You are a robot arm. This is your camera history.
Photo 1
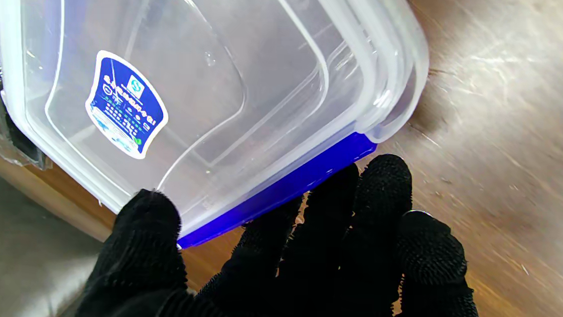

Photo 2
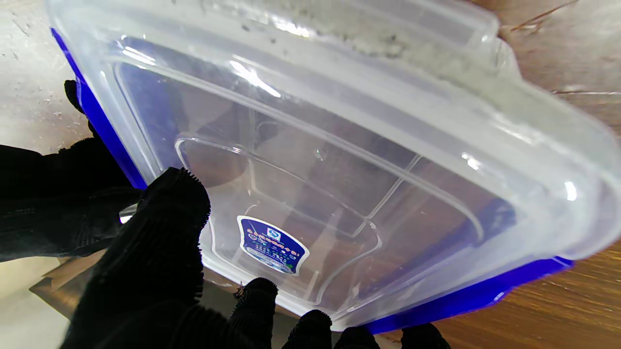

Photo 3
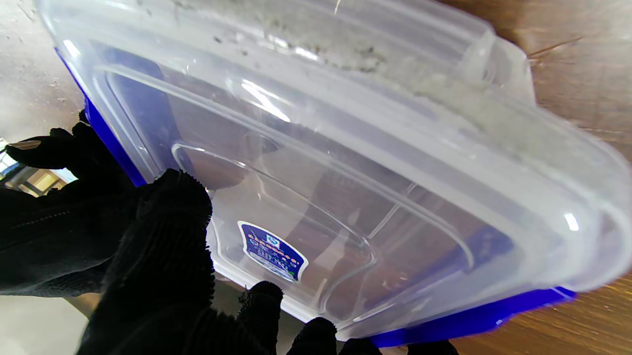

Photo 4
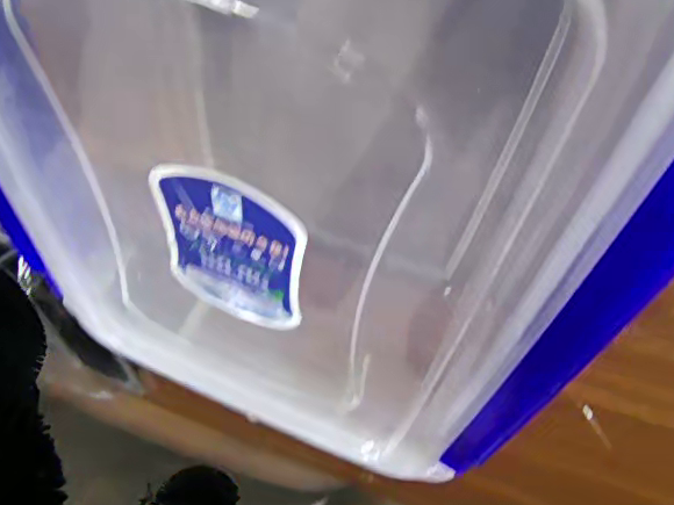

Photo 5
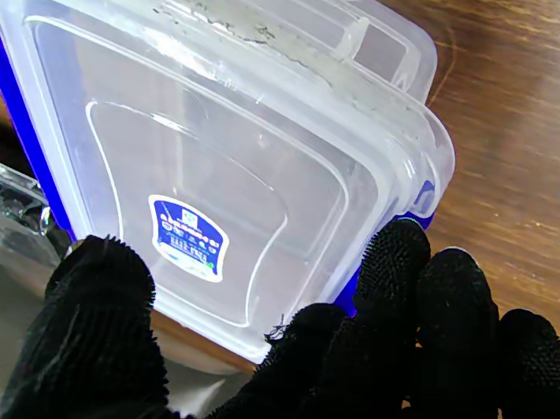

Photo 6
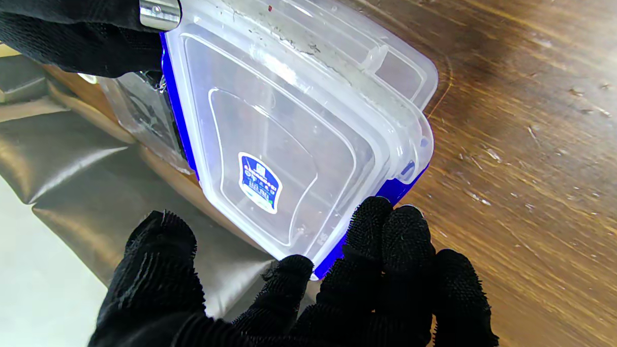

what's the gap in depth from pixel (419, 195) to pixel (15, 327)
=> Along the optical axis, pixel (15, 327) is offset behind pixel (419, 195) by 13.6 cm.
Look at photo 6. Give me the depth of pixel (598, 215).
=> The distance from the camera to pixel (598, 215) is 13.7 cm.
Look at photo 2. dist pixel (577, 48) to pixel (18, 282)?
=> The actual distance between pixel (577, 48) and pixel (18, 282) is close to 104.7 cm.
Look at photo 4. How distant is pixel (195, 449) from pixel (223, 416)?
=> As the crow flies, pixel (223, 416) to pixel (195, 449) is 7.0 cm.
